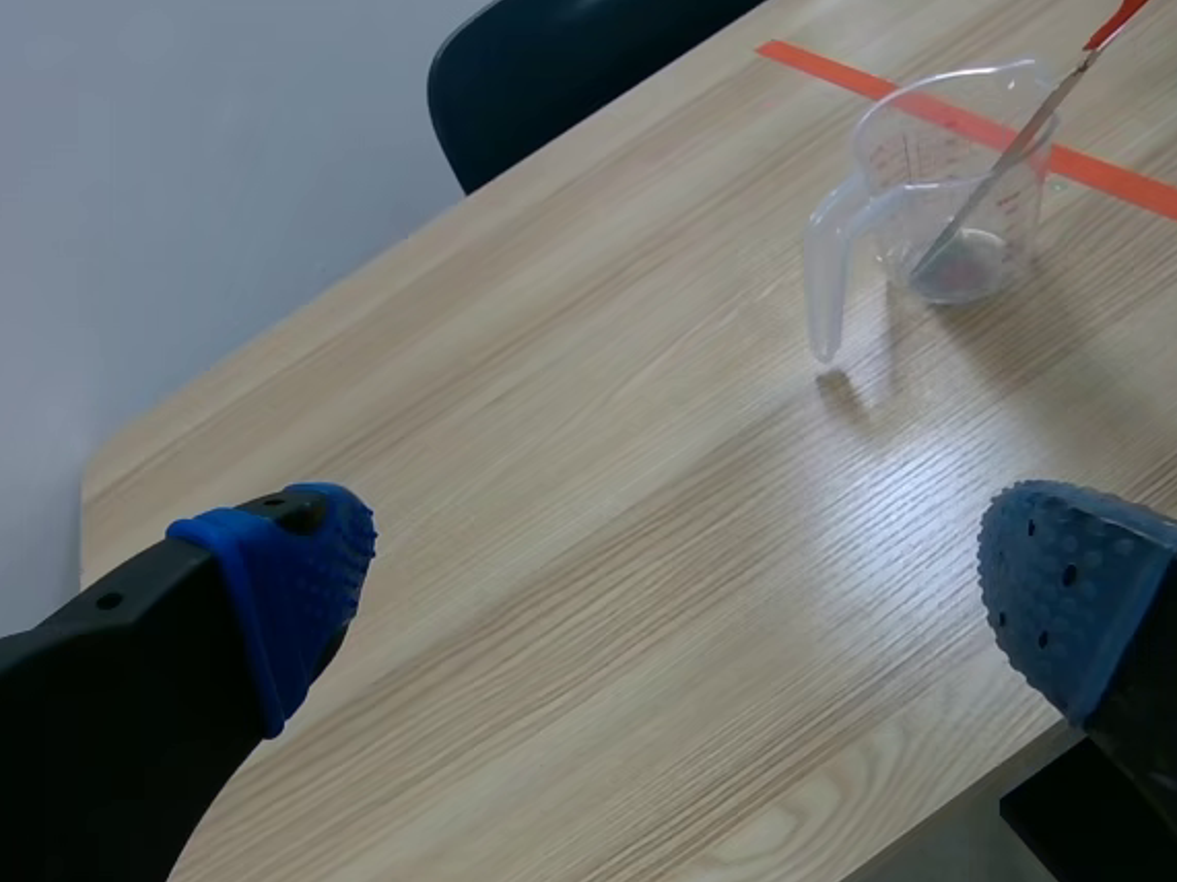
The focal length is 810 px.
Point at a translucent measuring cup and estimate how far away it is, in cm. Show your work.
Location: (928, 141)
Endpoints: (882, 99), (967, 302)
Size in the image = √((967 − 882)² + (302 − 99)²) = 220 px
Physical size ≈ 11.2 cm
Depth = focal length × physical size ÷ size in the image = 810 × 11.2 ÷ 220 = 41.2 cm
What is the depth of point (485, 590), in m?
0.421
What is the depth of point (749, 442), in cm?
41.6
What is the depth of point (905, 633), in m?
0.326
